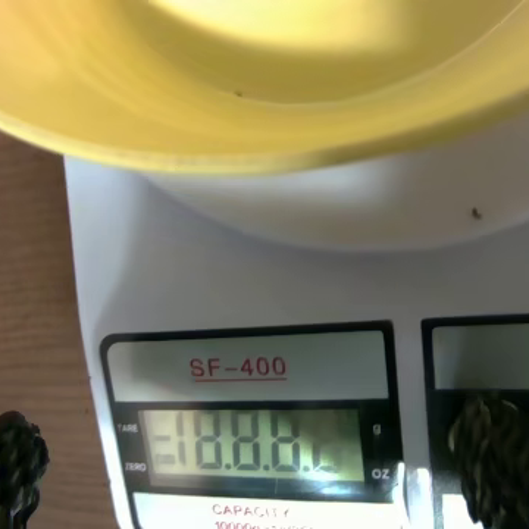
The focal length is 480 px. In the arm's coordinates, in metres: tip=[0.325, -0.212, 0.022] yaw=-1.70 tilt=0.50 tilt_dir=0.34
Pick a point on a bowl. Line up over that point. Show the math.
Bowl: at (257, 74)
Where the gripper would land: (255, 413)
Gap right in the image ~ 0.004 m
Gap up in the image ~ 0.068 m
Image right, in the arm's axes = (cos(yaw), sin(yaw)) = (cos(-1.70), sin(-1.70)) = (-0.129, -0.992)
Image up, in the arm's axes = (-sin(yaw), cos(yaw)) = (0.992, -0.129)
Move = gap right * image right + gap up * image up = 0.004 * (-0.129, -0.992) + 0.068 * (0.992, -0.129) = (0.067, -0.013) m
New position = tip + move = (0.325, -0.212) + (0.067, -0.013) = (0.392, -0.225) m
Distance to move = sqrt(0.067**2 + (-0.013)**2) = 0.068 m
Already lined up (within 0.02 m)? 0.068 >= 0.02, so no
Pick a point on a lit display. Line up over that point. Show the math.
Lit display: at (257, 440)
Where the gripper would land: (255, 413)
Gap right in the image ~ 0.000 m
Gap up in the image ~ -0.007 m
Image right, in the arm's axes = (cos(yaw), sin(yaw)) = (cos(-1.70), sin(-1.70)) = (-0.129, -0.992)
Image up, in the arm's axes = (-sin(yaw), cos(yaw)) = (0.992, -0.129)
Move = gap right * image right + gap up * image up = 0.000 * (-0.129, -0.992) + (-0.007) * (0.992, -0.129) = (-0.007, 0.001) m
New position = tip + move = (0.325, -0.212) + (-0.007, 0.001) = (0.318, -0.211) m
Distance to move = sqrt((-0.007)**2 + 0.001**2) = 0.007 m
Already lined up (within 0.02 m)? 0.007 < 0.02, so yes
